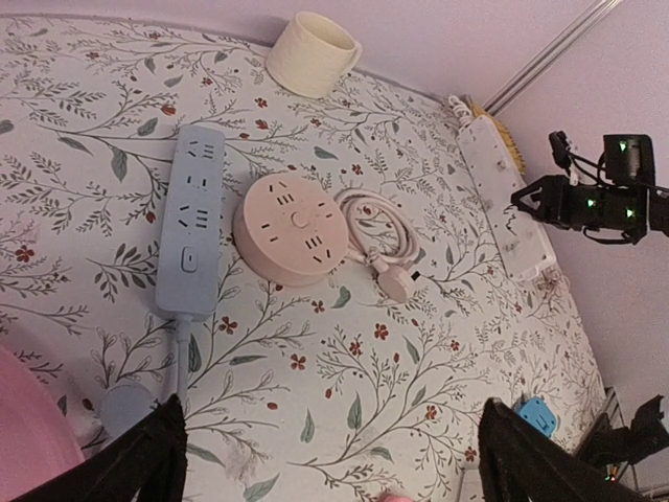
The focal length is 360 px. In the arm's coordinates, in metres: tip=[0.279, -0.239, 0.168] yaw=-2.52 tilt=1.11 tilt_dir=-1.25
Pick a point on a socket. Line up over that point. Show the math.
Socket: pixel (186, 281)
Where the gripper would land: (209, 435)
Offset right in the picture ≈ -0.035 m
Offset up in the picture ≈ 0.097 m
Picture right, in the arm's axes = (cos(yaw), sin(yaw)) = (cos(-2.52), sin(-2.52)) = (-0.813, -0.582)
Picture up, in the arm's axes = (-sin(yaw), cos(yaw)) = (0.582, -0.813)
Move = offset right * picture right + offset up * picture up = -0.035 * (-0.813, -0.582) + 0.097 * (0.582, -0.813) = (0.085, -0.058) m
Goal = tip + move = (0.279, -0.239) + (0.085, -0.058) = (0.364, -0.297) m
Distance to move = sqrt(0.085^2 + (-0.058)^2) = 0.103 m
Lined up already (within 0.02 m)? 0.103 >= 0.02, so no
